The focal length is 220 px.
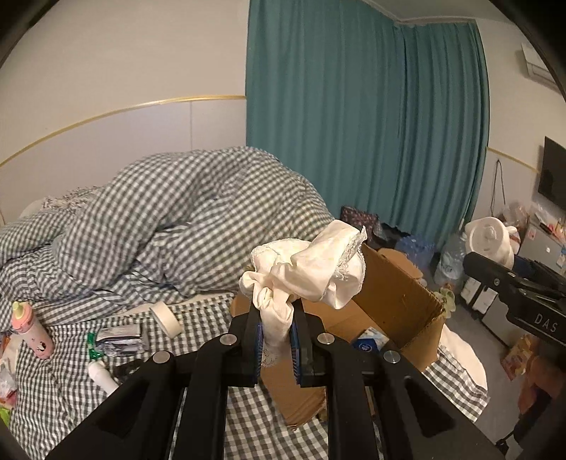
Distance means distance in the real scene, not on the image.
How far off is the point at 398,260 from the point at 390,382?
1.224 ft

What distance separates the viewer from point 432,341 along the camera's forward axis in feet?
0.798

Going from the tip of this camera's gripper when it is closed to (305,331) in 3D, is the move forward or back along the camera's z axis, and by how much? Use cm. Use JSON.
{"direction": "back", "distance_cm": 4.5}

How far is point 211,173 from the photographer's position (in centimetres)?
49.8

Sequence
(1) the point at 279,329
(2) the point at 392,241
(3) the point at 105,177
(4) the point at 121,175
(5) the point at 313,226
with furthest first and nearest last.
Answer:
(2) the point at 392,241, (3) the point at 105,177, (5) the point at 313,226, (4) the point at 121,175, (1) the point at 279,329

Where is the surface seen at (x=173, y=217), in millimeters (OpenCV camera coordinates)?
(-224, -54, 443)

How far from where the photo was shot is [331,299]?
0.351 ft

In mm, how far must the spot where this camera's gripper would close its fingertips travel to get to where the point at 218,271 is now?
362

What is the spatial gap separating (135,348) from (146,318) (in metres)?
0.098

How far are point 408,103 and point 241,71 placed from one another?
63.69 inches

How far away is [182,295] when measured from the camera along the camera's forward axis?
0.494 meters

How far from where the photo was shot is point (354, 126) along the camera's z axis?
5.050 feet

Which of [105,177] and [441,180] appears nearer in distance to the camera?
[105,177]

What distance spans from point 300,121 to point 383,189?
1.161 meters

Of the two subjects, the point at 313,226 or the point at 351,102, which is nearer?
the point at 313,226

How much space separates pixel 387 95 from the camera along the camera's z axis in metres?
1.474

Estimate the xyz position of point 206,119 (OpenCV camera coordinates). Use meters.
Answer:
(-0.393, -0.700, 1.065)

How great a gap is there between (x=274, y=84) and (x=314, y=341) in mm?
1496

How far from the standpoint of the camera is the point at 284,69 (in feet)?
3.621

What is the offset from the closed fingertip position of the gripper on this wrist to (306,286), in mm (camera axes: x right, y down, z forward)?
(15, -14, -29)

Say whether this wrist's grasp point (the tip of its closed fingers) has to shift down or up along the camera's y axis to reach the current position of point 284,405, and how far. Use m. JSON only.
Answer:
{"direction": "down", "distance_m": 0.186}

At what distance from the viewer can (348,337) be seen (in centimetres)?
39.8

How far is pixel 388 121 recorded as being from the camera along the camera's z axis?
161.5 cm

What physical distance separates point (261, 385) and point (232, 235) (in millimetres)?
312

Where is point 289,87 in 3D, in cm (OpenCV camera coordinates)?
(10.1, -103.3, 118.8)

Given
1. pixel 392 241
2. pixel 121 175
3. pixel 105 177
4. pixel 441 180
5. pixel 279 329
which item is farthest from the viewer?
pixel 392 241

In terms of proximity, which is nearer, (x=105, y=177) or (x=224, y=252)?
(x=224, y=252)
